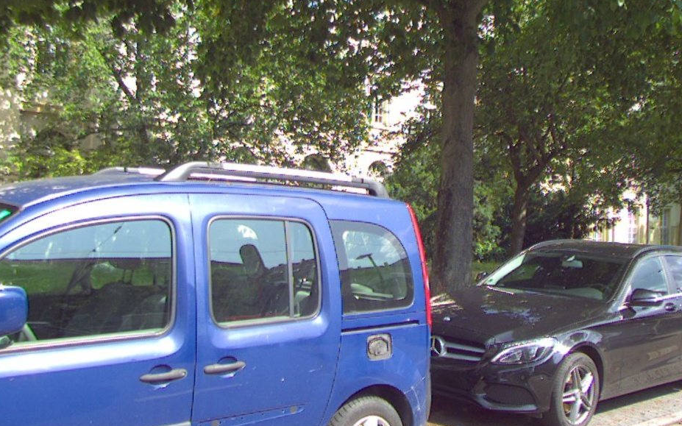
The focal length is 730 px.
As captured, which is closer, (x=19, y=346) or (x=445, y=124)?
(x=19, y=346)

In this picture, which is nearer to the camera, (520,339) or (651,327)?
(520,339)

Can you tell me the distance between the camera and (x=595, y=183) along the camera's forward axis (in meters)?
30.1

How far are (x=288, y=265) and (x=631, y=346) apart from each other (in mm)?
3733

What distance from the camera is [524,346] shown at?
5.86m

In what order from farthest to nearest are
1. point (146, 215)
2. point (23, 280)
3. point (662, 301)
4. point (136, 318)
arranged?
point (662, 301)
point (136, 318)
point (146, 215)
point (23, 280)

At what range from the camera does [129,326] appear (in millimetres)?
3831

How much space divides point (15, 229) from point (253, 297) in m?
1.80

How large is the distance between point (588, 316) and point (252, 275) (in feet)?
9.62

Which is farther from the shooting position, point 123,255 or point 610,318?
point 610,318

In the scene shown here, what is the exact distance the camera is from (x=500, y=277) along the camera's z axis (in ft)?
25.1

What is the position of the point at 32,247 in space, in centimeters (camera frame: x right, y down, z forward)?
(-129, 14, 299)

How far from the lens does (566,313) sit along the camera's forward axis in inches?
239

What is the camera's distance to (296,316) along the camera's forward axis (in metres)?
3.78

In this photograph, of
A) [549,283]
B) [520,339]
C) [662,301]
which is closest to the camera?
[520,339]

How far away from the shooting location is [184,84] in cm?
2106

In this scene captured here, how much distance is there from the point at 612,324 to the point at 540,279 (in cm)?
201

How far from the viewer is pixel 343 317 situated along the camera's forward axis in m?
3.96

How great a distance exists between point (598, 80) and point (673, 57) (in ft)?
5.28

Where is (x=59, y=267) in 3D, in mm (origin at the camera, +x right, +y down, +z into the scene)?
(-1220, 226, 3089)

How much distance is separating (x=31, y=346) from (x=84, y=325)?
36 cm

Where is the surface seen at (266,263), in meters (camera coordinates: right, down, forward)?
(-0.58, 0.38, 5.59)

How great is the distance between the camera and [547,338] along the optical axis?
578cm
